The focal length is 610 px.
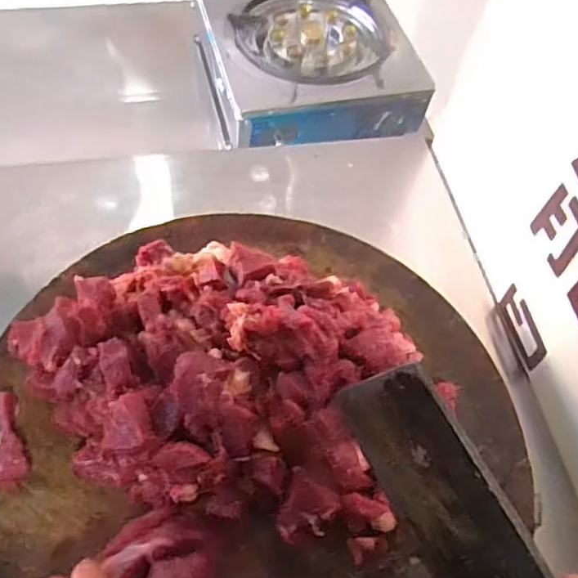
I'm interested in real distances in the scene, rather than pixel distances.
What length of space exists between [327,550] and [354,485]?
0.163ft

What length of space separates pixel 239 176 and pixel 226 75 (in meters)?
0.251

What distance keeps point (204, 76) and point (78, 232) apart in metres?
0.532

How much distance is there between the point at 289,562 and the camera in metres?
0.428

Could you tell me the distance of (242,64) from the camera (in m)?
0.871

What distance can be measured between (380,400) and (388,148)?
48.0cm

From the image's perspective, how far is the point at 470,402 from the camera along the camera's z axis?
1.661 ft

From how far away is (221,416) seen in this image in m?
0.418

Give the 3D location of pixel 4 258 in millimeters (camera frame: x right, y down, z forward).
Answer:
(-288, -31, 601)

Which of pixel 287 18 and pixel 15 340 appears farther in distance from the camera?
pixel 287 18

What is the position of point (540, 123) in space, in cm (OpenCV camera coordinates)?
(21.6, -14.2, 53.5)

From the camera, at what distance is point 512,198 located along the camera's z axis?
0.587 m

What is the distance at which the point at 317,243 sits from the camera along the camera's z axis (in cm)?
58.8

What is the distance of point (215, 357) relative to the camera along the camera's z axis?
442mm

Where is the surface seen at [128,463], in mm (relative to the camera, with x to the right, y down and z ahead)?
(-117, 127, 436)

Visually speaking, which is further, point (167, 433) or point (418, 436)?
point (167, 433)

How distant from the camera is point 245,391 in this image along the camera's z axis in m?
0.437

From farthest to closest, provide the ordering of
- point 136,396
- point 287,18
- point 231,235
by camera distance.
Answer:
point 287,18, point 231,235, point 136,396

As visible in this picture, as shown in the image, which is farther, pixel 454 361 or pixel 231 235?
pixel 231 235

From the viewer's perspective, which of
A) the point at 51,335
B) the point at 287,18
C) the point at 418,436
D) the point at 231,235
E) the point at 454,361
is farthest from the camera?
the point at 287,18

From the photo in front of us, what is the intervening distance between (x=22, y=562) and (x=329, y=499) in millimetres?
219

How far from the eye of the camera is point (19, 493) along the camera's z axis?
435 mm

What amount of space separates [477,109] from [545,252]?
17.1cm
